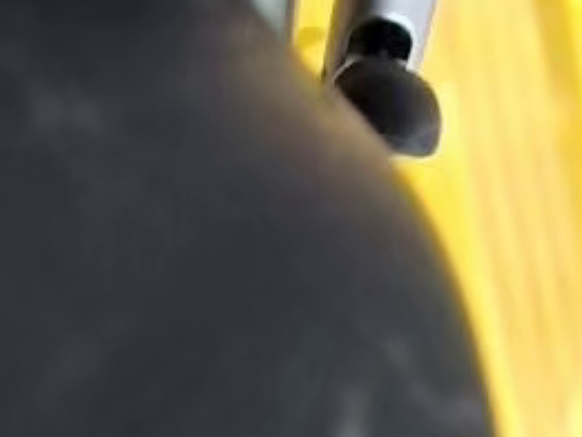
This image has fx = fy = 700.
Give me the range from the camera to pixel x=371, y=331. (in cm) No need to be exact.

Approximately 7cm.

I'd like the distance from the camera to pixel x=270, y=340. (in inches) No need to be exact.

Approximately 2in.

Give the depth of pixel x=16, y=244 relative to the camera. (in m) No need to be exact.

Approximately 0.05m.

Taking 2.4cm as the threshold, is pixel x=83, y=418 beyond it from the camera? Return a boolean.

True

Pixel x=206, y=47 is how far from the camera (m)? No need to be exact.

Approximately 0.06m.

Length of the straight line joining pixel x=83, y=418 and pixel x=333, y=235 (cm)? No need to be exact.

Approximately 3cm.

